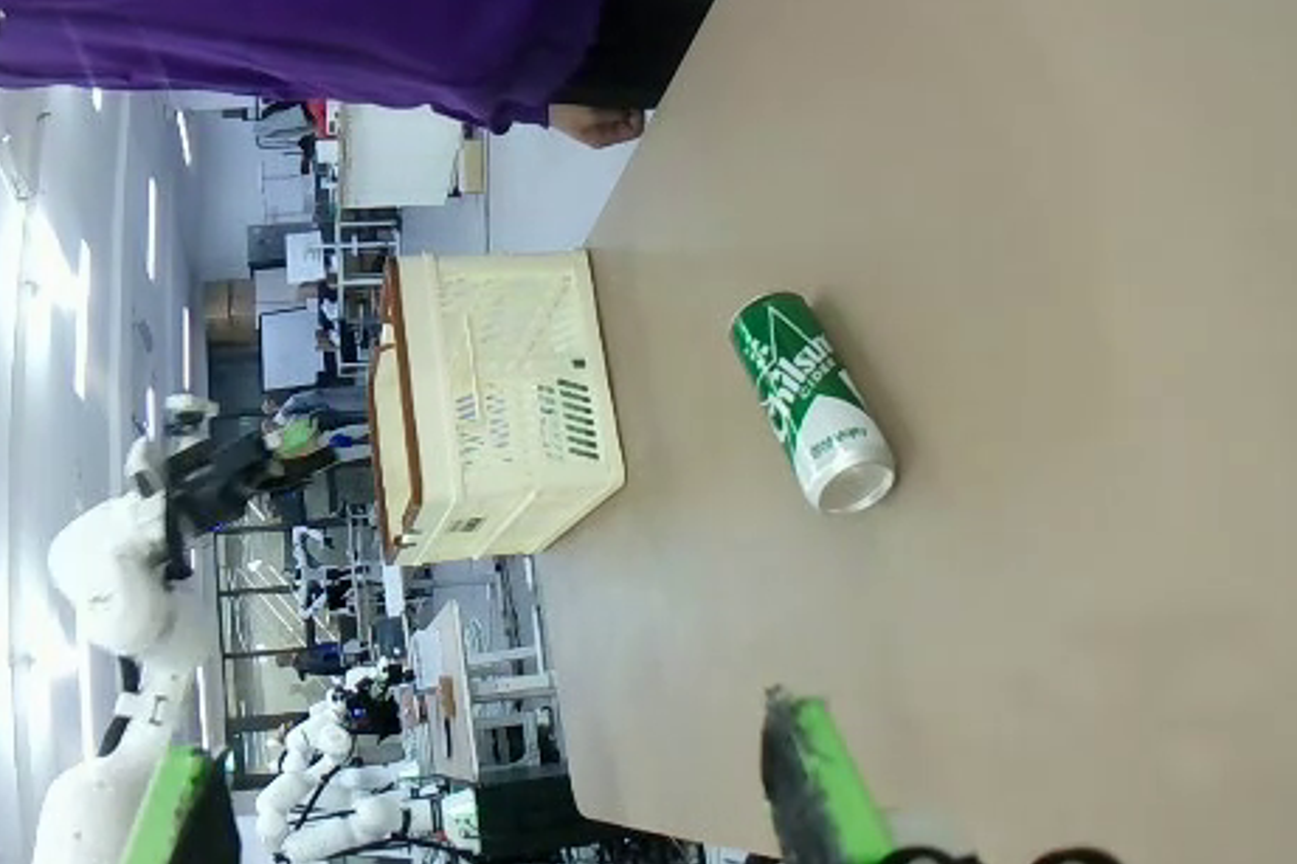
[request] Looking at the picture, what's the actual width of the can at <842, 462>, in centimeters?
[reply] 5.0 cm
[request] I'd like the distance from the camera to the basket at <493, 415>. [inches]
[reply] 37.6 in
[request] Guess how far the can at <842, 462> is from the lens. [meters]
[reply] 0.505 m
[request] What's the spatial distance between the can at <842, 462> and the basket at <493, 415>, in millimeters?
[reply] 488 mm
